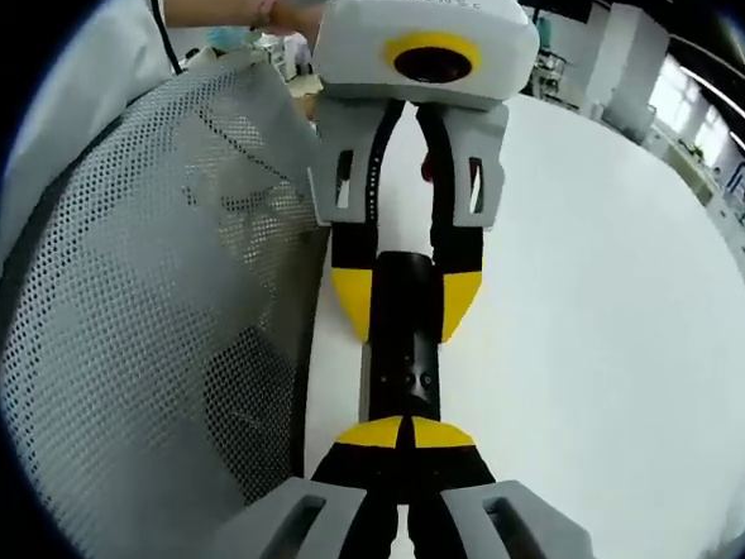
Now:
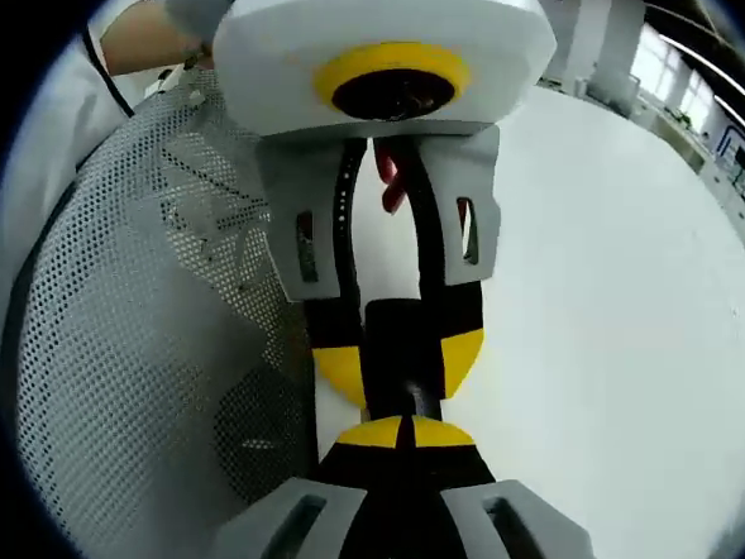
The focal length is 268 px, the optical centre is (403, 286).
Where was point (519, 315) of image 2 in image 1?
[518, 288]
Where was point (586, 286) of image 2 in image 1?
[582, 275]
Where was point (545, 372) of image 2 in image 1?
[540, 342]
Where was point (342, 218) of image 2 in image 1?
[376, 159]
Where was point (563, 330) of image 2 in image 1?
[558, 308]
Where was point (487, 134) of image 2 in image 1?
[498, 113]
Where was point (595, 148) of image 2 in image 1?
[603, 166]
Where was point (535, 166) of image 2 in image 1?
[544, 171]
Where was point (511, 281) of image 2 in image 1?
[513, 258]
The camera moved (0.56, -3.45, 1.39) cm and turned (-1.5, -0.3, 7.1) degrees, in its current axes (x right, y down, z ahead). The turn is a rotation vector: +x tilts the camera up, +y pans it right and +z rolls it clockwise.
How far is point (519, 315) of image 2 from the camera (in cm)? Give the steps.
Match in image 1: (518, 288)
Lens distortion: too large to triangulate
Estimated depth ≈ 17.3 cm
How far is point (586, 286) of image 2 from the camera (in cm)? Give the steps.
Match in image 1: (582, 275)
Lens distortion: too large to triangulate
Estimated depth ≈ 18.5 cm
